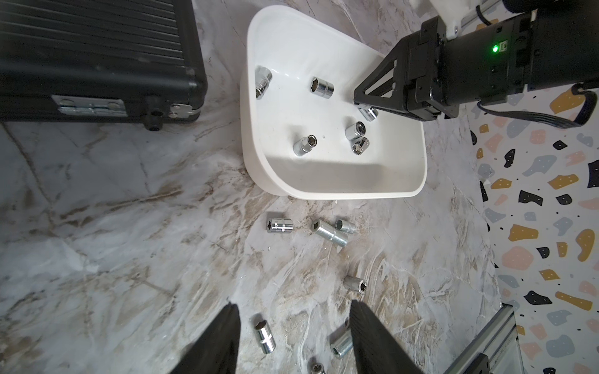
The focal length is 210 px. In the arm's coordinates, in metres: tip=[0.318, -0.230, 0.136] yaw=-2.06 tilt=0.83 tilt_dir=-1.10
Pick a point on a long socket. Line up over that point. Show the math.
Long socket: pixel (323, 229)
Going straight down, the gripper lands at: (226, 273)
Error right in the picture ≈ 0.104 m
Error up in the picture ≈ 0.038 m
Picture right, in the arm's axes = (cos(yaw), sin(yaw)) = (cos(-2.06), sin(-2.06)) = (-0.470, -0.883)
Picture up, in the arm's axes = (-sin(yaw), cos(yaw)) = (0.883, -0.470)
Move = error right · picture right + error up · picture up = 0.104 · (-0.470, -0.883) + 0.038 · (0.883, -0.470) = (-0.015, -0.110) m
New position = tip + move = (0.318, -0.230) + (-0.015, -0.110) = (0.303, -0.340) m
Distance to move = √((-0.015)² + (-0.110)²) = 0.111 m
Lined up before moving (within 0.02 m)? 0.111 ≥ 0.02, so no
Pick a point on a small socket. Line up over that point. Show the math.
Small socket: pixel (304, 144)
Going straight down, the gripper lands at: (226, 273)
Error right in the picture ≈ 0.071 m
Error up in the picture ≈ 0.125 m
Picture right, in the arm's axes = (cos(yaw), sin(yaw)) = (cos(-2.06), sin(-2.06)) = (-0.470, -0.883)
Picture up, in the arm's axes = (-sin(yaw), cos(yaw)) = (0.883, -0.470)
Move = error right · picture right + error up · picture up = 0.071 · (-0.470, -0.883) + 0.125 · (0.883, -0.470) = (0.077, -0.121) m
New position = tip + move = (0.318, -0.230) + (0.077, -0.121) = (0.395, -0.351) m
Distance to move = √(0.077² + (-0.121)²) = 0.143 m
Lined up before moving (within 0.02 m)? 0.143 ≥ 0.02, so no
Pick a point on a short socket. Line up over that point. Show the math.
Short socket: pixel (323, 88)
Going straight down, the gripper lands at: (226, 273)
Error right in the picture ≈ 0.104 m
Error up in the picture ≈ 0.204 m
Picture right, in the arm's axes = (cos(yaw), sin(yaw)) = (cos(-2.06), sin(-2.06)) = (-0.470, -0.883)
Picture up, in the arm's axes = (-sin(yaw), cos(yaw)) = (0.883, -0.470)
Move = error right · picture right + error up · picture up = 0.104 · (-0.470, -0.883) + 0.204 · (0.883, -0.470) = (0.131, -0.188) m
New position = tip + move = (0.318, -0.230) + (0.131, -0.188) = (0.449, -0.418) m
Distance to move = √(0.131² + (-0.188)²) = 0.229 m
Lined up before moving (within 0.02 m)? 0.229 ≥ 0.02, so no
